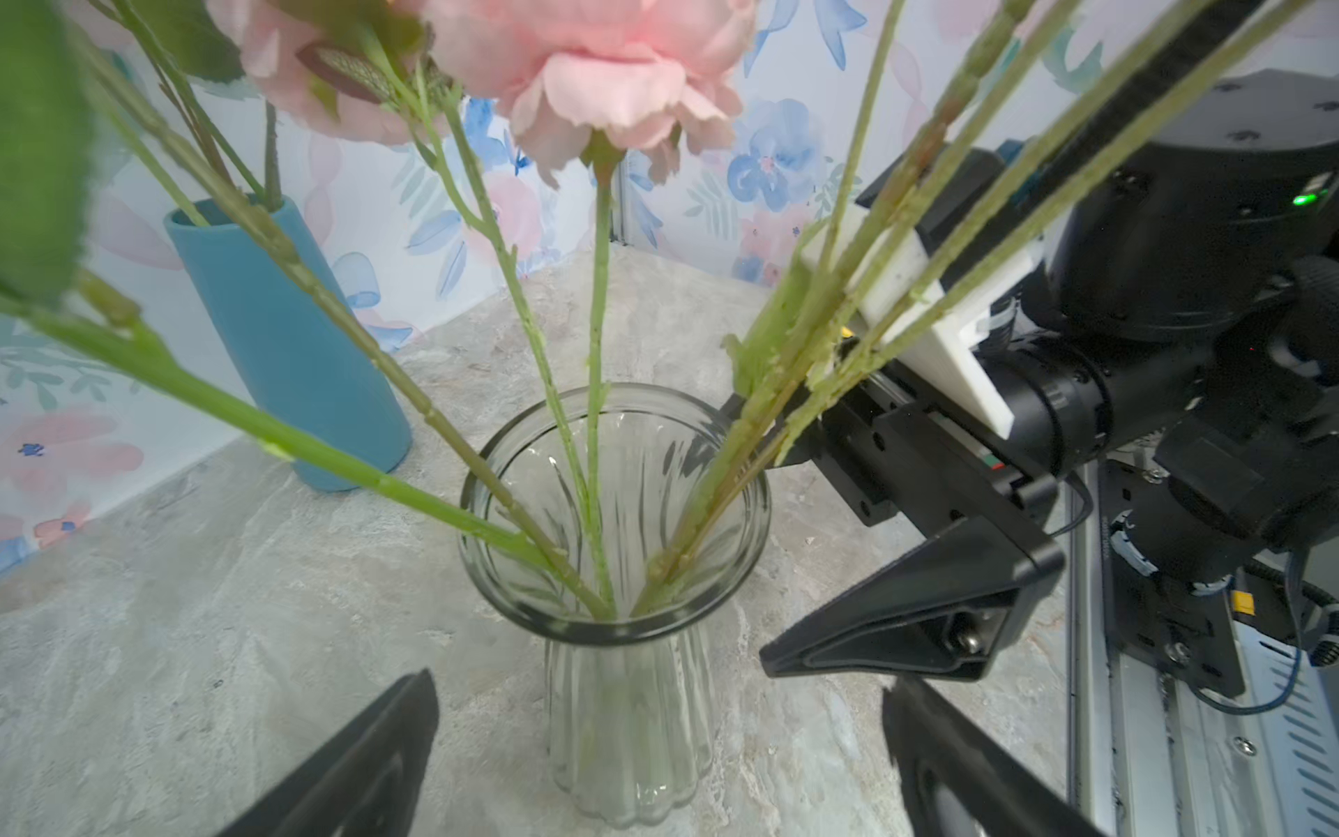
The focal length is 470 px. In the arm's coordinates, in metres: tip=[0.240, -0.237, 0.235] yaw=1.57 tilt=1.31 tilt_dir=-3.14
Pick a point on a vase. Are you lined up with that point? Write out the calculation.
Vase: pixel (314, 381)
Where the gripper would land if lowered vertically: below the image
Error right in the image: about -0.262 m
Error up in the image: about 0.259 m
Image right, in the arm's axes = (cos(yaw), sin(yaw)) = (cos(1.57), sin(1.57)) = (0.001, 1.000)
Image up, in the arm's axes = (-sin(yaw), cos(yaw)) = (-1.000, 0.001)
Move = error right * image right + error up * image up = -0.262 * (0.001, 1.000) + 0.259 * (-1.000, 0.001) = (-0.259, -0.262) m
New position = tip + move = (0.240, -0.237) + (-0.259, -0.262) = (-0.019, -0.499) m
Length of the move = sqrt((-0.259)^2 + (-0.262)^2) = 0.368 m
Lined up (within 0.02 m)? 0.368 >= 0.02, so no
